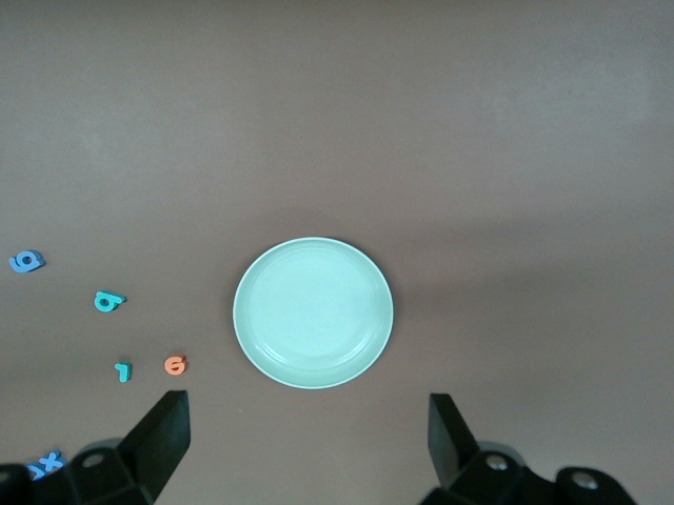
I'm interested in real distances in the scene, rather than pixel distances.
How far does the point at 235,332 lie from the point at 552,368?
439 mm

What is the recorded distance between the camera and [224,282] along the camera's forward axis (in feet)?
1.71

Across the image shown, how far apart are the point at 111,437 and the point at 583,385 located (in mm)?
666

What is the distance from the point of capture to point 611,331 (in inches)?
21.99

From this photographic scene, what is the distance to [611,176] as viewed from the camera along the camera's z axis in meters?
0.52

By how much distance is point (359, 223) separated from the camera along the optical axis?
20.20 inches

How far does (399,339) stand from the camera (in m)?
0.55

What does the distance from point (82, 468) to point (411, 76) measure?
487 millimetres

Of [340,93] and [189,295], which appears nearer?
[340,93]

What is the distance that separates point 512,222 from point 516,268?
0.205 feet

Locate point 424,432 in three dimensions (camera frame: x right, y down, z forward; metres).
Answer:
(0.121, 0.255, 0.578)

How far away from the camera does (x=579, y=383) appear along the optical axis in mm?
572

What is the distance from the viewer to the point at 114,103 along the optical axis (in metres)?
0.47

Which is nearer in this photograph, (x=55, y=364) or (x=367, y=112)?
(x=367, y=112)

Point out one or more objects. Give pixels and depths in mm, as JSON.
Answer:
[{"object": "green plate", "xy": [314, 312], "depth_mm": 528}]

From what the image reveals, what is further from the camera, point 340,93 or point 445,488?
point 340,93

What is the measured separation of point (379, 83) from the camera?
1.577 ft

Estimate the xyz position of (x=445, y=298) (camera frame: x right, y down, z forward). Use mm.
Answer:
(140, 58, 538)
